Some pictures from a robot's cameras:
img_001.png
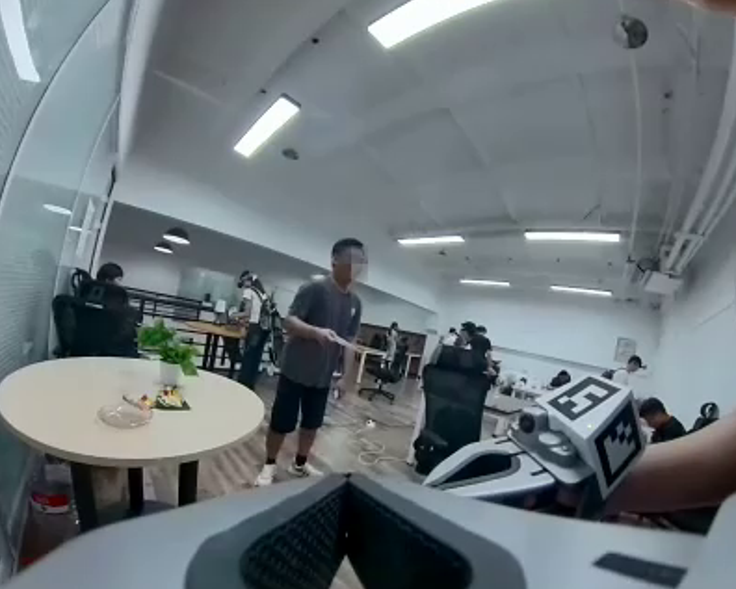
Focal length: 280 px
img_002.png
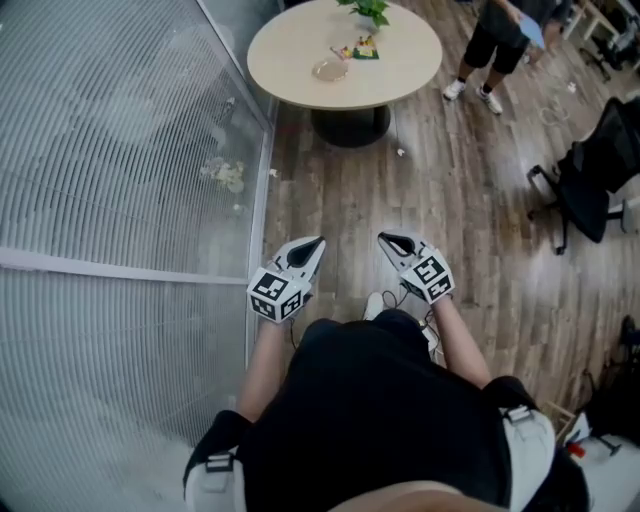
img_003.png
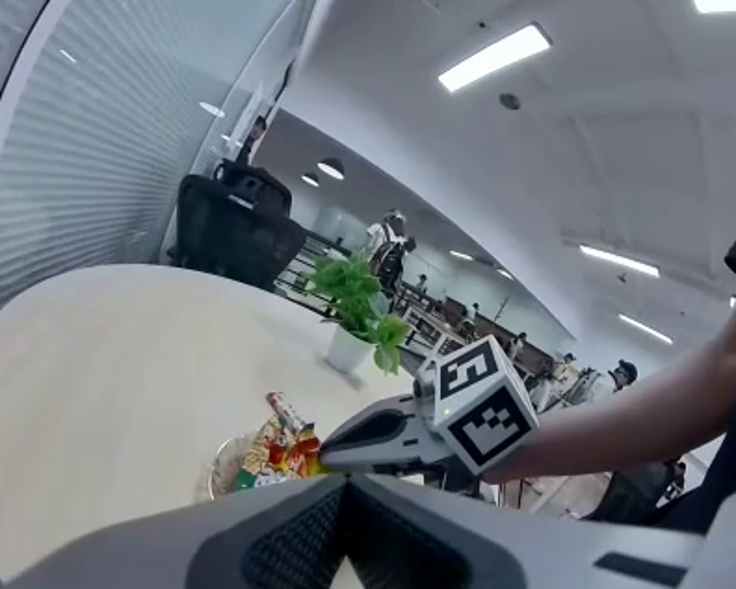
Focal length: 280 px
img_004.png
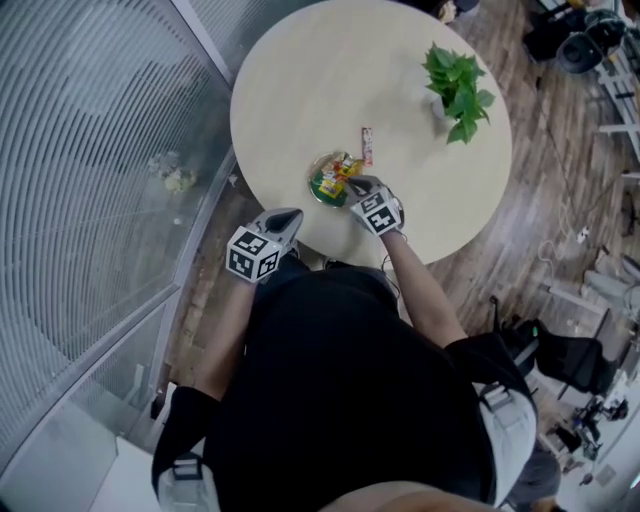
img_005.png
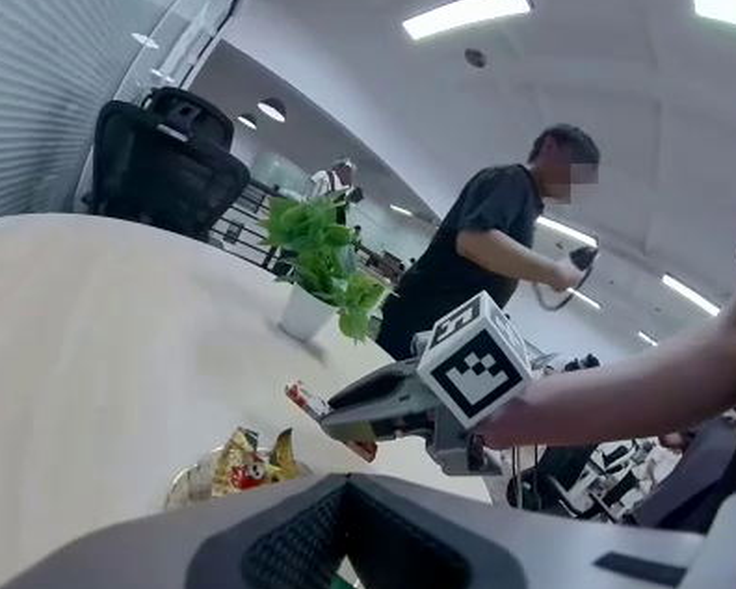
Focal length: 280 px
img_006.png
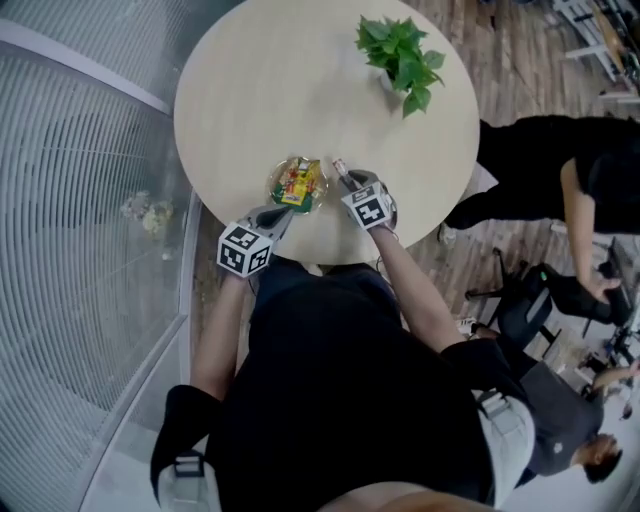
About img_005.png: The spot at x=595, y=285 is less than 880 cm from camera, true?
yes
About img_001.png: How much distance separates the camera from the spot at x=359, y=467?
approximately 203 cm
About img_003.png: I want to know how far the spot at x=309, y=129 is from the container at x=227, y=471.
approximately 394 cm
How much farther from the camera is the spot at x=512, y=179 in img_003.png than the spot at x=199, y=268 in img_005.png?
331 cm
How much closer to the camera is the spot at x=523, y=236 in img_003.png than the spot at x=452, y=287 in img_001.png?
164 cm
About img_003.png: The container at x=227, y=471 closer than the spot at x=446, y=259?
yes
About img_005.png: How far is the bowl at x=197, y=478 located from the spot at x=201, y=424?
approximately 8 cm
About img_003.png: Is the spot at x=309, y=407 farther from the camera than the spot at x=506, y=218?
no
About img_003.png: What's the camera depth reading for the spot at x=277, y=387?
approximately 45 cm
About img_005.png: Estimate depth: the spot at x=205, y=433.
approximately 22 cm
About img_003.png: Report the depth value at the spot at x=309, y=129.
approximately 337 cm
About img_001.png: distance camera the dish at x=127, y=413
approximately 59 cm
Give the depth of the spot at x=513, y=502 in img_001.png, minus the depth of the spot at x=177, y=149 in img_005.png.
-54 cm
